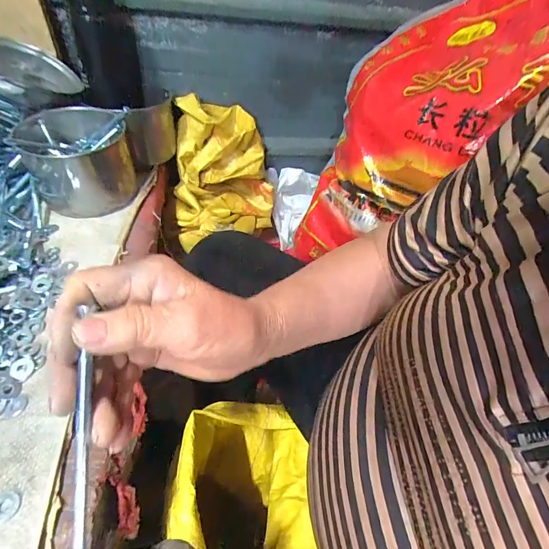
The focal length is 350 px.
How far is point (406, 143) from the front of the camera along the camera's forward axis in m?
0.463

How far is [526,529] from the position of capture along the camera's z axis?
6.20 inches

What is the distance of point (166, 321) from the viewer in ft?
0.628

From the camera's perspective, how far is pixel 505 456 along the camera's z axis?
174 mm

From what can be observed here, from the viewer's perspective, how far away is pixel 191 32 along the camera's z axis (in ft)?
1.761

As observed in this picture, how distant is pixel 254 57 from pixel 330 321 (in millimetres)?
451

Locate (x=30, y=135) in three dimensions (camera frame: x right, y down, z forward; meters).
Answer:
(-0.310, -0.177, 0.446)

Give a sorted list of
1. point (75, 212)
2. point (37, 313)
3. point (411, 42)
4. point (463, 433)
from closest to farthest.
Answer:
point (463, 433), point (37, 313), point (75, 212), point (411, 42)

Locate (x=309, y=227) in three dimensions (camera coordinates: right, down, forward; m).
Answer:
(0.062, -0.082, 0.617)

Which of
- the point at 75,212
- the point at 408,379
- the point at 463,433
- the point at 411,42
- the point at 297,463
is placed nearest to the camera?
the point at 463,433

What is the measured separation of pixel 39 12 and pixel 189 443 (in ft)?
1.868

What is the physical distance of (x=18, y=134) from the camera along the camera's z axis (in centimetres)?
43.7

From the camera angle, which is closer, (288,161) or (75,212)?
(75,212)

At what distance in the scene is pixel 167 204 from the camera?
0.600 m

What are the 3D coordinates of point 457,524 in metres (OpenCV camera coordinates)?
(0.092, 0.126, 0.174)

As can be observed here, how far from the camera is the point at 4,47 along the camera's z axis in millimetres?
482

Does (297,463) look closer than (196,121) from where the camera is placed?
Yes

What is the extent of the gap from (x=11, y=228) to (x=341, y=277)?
1.363ft

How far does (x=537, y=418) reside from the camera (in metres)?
0.167

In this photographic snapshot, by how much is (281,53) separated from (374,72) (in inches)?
5.52

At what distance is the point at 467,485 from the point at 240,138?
22.11 inches

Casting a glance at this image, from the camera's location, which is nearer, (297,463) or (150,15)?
(297,463)

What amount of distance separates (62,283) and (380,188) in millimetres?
425
